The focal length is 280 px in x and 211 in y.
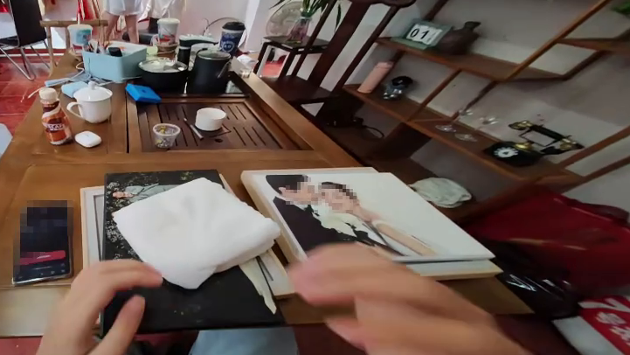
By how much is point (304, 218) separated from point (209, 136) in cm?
40.5

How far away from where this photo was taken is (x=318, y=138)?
85.5cm

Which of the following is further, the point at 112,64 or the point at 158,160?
the point at 112,64

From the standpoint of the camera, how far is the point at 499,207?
2.007 m

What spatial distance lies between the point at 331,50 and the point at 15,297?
201.8 cm

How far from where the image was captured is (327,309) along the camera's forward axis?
165 millimetres

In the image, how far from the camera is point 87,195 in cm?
35.9

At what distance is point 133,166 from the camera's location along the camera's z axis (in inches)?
19.65

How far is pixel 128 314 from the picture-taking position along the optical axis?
0.175 metres

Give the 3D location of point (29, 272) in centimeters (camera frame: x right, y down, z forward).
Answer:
(-33.5, 18.0, 25.7)

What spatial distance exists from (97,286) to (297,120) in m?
0.824

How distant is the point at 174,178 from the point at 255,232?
0.191 m

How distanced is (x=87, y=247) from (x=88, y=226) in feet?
0.137

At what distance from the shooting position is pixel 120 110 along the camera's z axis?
0.651 metres

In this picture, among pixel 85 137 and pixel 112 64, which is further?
pixel 112 64

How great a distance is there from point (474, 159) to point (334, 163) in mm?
1401

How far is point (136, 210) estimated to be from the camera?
1.078 feet

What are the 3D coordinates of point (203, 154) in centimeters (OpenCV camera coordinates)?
(-20.9, -6.5, 60.6)

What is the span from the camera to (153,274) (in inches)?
7.85

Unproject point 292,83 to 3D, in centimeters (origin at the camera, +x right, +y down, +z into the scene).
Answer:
(-10.3, -82.2, 206.4)
